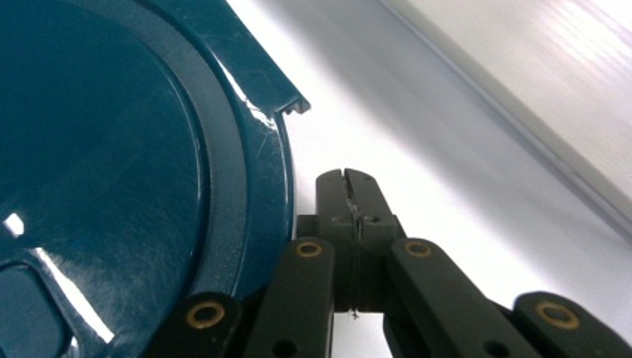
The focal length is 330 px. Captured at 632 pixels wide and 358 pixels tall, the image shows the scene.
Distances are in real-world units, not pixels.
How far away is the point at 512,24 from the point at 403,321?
0.154 m

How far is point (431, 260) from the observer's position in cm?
6.7

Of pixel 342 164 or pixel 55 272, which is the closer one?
pixel 55 272

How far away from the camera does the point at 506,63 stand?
0.489ft

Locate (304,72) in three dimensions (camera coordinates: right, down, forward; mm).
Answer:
(-5, -52, 160)

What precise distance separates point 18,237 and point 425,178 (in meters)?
0.162

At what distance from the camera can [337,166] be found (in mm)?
151

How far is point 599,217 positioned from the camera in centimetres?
15.0

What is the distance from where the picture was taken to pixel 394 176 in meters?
0.150

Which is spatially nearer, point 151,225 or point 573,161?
point 151,225

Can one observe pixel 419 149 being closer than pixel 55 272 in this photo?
No

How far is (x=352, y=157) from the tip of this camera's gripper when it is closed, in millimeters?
44

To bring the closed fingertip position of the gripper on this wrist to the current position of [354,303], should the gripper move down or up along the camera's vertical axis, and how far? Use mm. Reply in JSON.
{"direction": "down", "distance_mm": 24}

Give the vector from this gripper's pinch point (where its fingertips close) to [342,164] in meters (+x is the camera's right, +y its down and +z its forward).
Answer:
(0.004, -0.013, 0.039)

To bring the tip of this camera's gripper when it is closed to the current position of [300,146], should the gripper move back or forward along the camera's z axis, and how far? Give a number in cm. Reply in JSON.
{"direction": "forward", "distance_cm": 3.9}

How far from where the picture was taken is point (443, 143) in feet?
0.507

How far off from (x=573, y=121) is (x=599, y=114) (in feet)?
0.045

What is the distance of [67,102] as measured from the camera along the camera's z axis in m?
0.125

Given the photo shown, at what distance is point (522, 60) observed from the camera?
0.491 ft

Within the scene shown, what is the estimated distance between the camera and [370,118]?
0.512 feet

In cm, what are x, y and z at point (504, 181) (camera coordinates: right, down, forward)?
(8.9, 0.1, 15.2)

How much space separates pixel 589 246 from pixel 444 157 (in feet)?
0.253

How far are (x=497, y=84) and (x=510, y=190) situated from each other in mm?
50

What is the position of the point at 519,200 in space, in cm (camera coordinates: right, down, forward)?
(9.5, 1.0, 15.1)

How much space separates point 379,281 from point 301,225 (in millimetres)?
24
